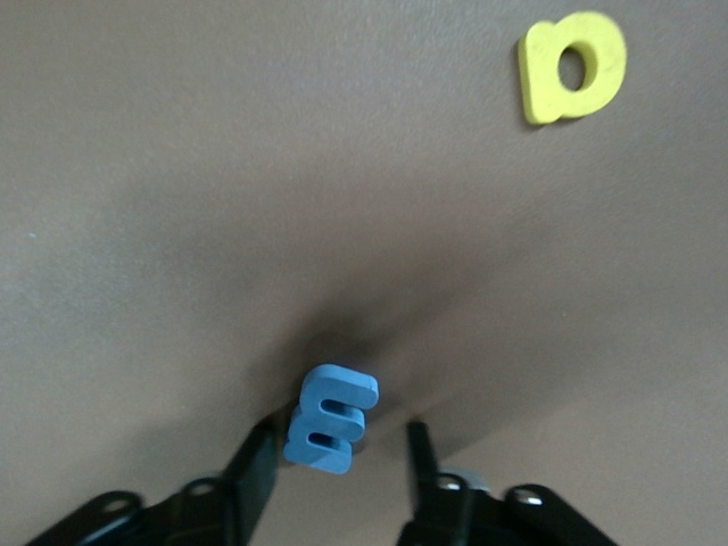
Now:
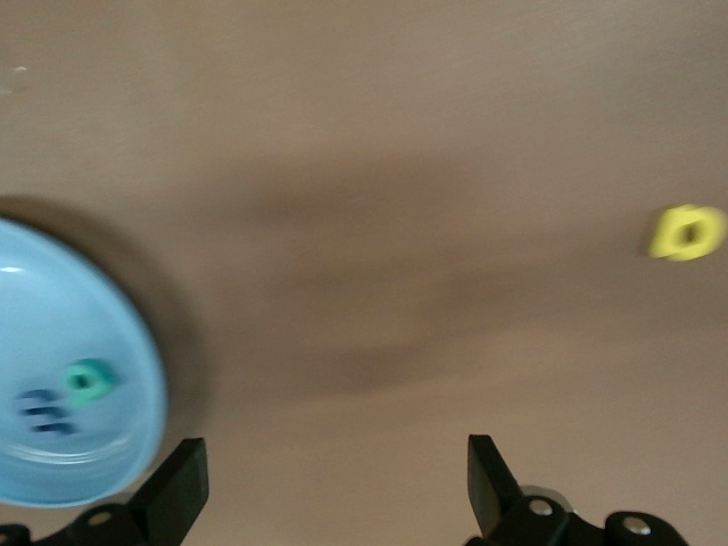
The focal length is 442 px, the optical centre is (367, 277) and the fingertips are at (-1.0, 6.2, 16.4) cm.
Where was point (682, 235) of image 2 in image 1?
[567, 71]
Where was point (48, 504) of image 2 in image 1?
out of view
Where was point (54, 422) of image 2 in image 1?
out of view
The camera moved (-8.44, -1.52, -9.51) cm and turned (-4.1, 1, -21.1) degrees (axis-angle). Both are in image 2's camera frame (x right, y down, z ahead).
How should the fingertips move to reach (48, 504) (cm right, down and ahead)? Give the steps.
Match in image 1: out of view, so can't triangulate
Estimated depth ≈ 28.6 cm
Right of the camera ≈ -20.9 cm
Down from the camera ≈ 14.8 cm
From the fingertips = (right, down, depth) − fingertips = (-20.9, 14.8, 28.6) − (-1.0, 6.2, 16.4) = (-19.9, 8.6, 12.2) cm
Would the fingertips close on that exact spot? no
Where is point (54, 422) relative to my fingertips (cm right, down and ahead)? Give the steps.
Match in image 1: out of view, so can't triangulate
Estimated depth ≈ 28.6 cm
Right of the camera ≈ -20.5 cm
Down from the camera ≈ 9.5 cm
From the fingertips = (right, down, depth) − fingertips = (-20.5, 9.5, 28.6) − (-1.0, 6.2, 16.4) = (-19.5, 3.3, 12.2) cm
Would the fingertips close on that exact spot? no
